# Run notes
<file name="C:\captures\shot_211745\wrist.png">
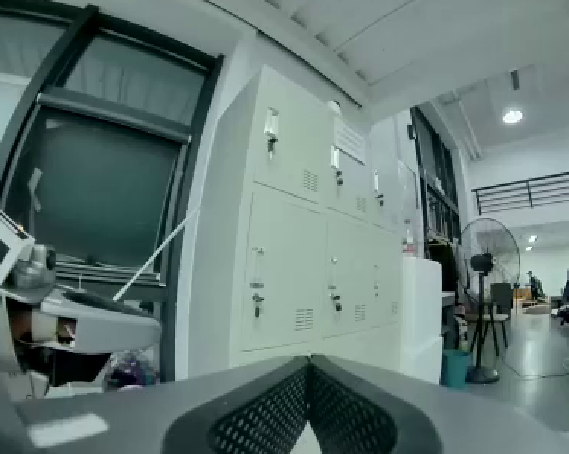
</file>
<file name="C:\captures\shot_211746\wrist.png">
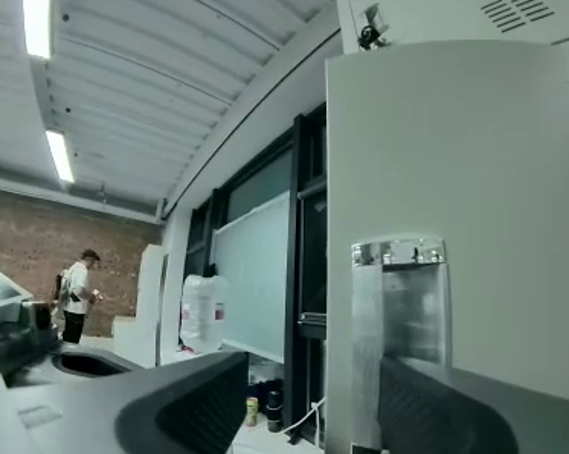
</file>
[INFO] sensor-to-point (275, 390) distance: 4.2 ft
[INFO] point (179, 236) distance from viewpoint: 11.8 ft
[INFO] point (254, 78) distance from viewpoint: 5.9 ft
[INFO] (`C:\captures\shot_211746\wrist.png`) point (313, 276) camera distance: 4.3 ft
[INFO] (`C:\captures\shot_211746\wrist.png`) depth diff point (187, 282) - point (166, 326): -5.5 ft
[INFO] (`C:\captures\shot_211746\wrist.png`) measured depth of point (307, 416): 3.6 ft
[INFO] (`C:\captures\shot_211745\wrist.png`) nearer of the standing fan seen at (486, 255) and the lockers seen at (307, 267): the lockers
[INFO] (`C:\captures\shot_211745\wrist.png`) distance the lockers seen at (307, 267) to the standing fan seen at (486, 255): 6.2 ft
